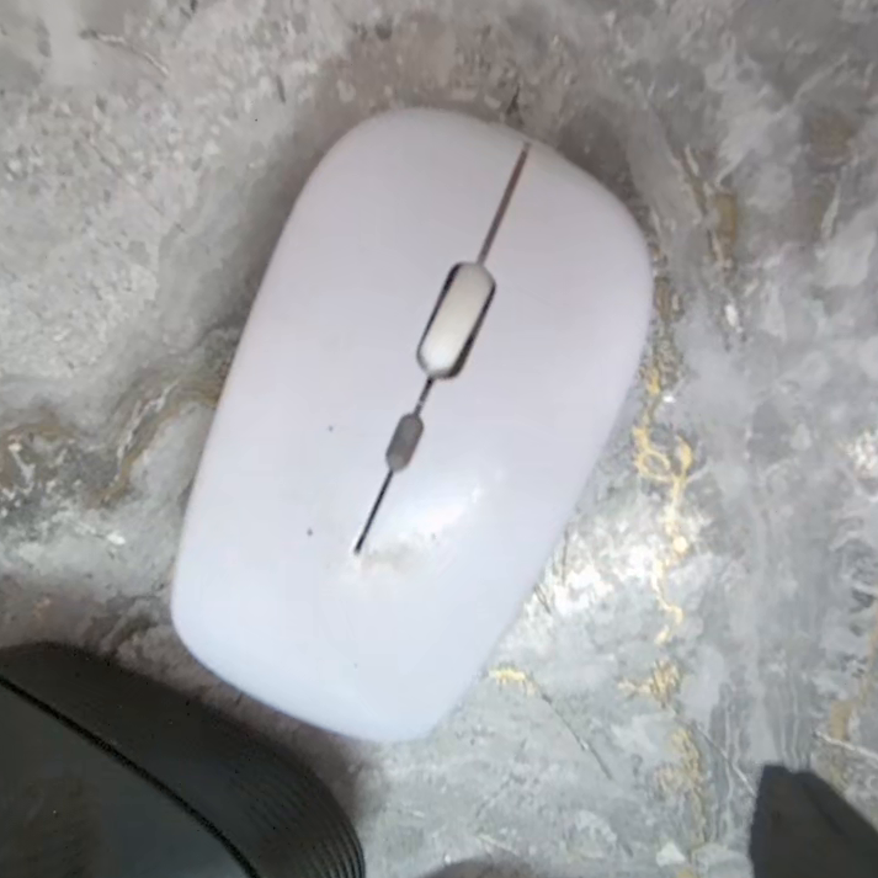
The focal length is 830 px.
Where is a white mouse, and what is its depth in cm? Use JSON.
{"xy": [447, 326], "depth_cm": 11.8}
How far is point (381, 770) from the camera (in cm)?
17.9
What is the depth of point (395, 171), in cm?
11.7
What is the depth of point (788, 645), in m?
0.155
